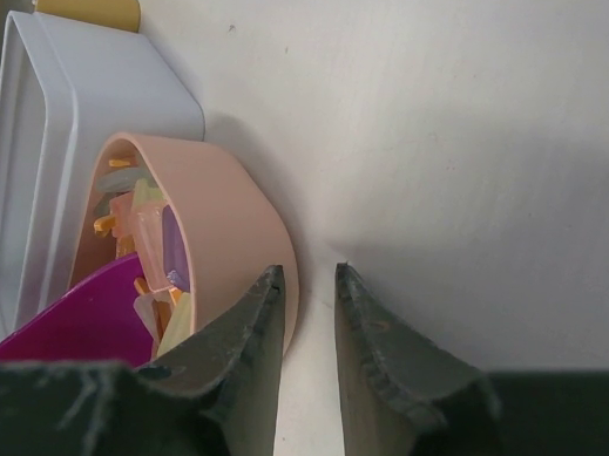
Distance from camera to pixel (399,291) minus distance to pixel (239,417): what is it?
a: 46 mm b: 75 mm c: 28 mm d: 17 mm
b: 75 mm
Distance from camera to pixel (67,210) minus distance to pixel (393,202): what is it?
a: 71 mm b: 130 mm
a: 71 mm
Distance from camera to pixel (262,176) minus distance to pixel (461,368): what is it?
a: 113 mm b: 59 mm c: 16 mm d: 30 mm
a: 113 mm
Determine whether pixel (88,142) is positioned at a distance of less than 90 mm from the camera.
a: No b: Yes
a: No
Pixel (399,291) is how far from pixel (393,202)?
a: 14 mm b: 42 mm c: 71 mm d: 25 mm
d: 25 mm
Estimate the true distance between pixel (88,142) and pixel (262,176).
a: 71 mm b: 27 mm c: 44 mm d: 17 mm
a: 71 mm
